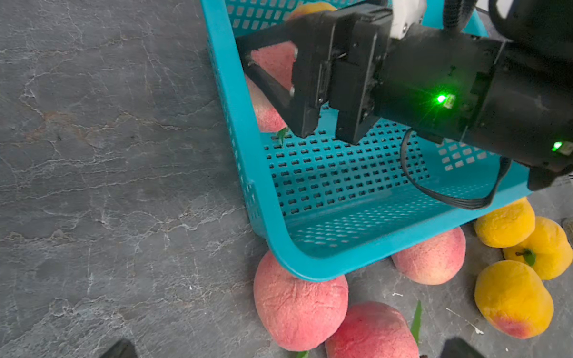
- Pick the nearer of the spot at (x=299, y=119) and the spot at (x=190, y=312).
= spot at (x=299, y=119)
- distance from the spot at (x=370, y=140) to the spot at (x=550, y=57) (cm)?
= 24.4
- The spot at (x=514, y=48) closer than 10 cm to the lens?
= no
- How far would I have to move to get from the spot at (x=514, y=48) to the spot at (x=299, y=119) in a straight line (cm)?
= 11.7
